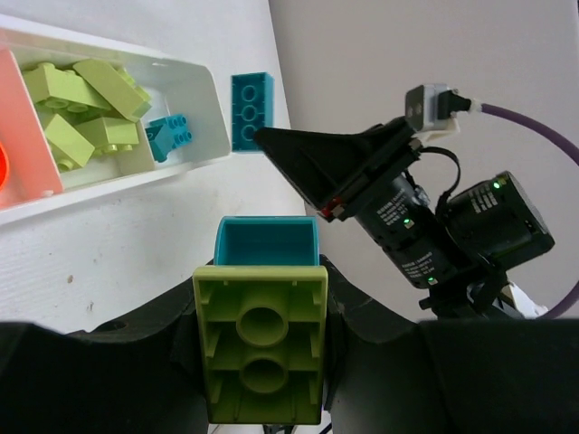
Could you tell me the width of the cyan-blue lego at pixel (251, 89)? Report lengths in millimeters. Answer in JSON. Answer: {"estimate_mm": 33}
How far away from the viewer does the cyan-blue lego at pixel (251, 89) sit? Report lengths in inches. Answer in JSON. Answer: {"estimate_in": 11.2}
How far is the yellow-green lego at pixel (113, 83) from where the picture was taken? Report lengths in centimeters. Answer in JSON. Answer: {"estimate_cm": 24.6}
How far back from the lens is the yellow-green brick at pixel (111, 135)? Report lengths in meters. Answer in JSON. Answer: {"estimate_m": 0.260}
